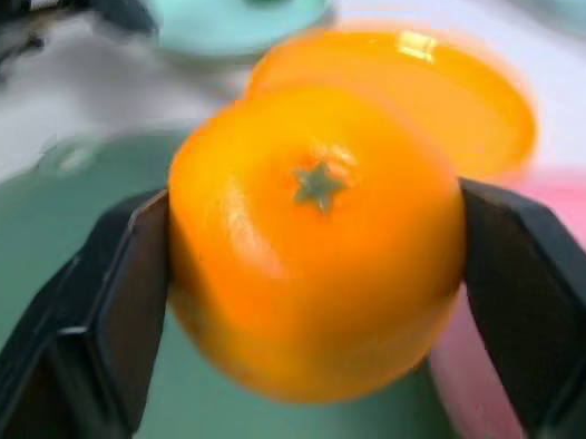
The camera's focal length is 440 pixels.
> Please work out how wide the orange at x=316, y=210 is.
About 5.8 cm.
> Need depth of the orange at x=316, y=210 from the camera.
About 8.1 cm.
